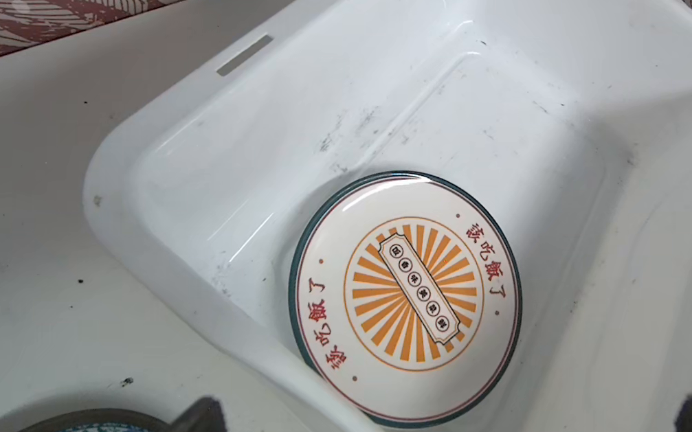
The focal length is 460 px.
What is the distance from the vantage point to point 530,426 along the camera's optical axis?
13.62 inches

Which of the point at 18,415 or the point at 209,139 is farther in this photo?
the point at 18,415

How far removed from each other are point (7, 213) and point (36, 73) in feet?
0.360

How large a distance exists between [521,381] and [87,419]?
28.1 centimetres

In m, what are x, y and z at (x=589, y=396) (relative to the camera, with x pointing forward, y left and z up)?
(0.316, -0.173, -0.120)

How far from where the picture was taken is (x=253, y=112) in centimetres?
28.3

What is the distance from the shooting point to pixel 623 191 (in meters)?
0.432

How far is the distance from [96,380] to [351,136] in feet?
0.763

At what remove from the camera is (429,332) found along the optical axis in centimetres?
35.0

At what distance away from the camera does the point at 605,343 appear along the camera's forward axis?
13.40 inches

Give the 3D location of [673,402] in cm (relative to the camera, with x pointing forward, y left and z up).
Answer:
(23.6, -17.9, -9.7)

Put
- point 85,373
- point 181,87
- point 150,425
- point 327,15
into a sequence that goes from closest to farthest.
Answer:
point 181,87 < point 327,15 < point 150,425 < point 85,373

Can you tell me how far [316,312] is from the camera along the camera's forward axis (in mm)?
344

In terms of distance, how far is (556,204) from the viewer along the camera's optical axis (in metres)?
0.420

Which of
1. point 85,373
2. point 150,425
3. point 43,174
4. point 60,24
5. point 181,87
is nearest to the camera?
point 181,87

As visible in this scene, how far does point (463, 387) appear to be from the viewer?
33.1 centimetres

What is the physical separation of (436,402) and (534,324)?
0.360 ft

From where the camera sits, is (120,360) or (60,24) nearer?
(120,360)

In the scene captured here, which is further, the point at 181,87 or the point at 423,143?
the point at 423,143

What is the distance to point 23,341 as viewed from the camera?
13.67 inches

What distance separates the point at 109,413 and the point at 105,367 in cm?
3.3

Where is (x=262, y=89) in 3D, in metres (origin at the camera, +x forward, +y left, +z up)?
(0.276, 0.045, 0.069)

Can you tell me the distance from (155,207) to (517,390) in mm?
277
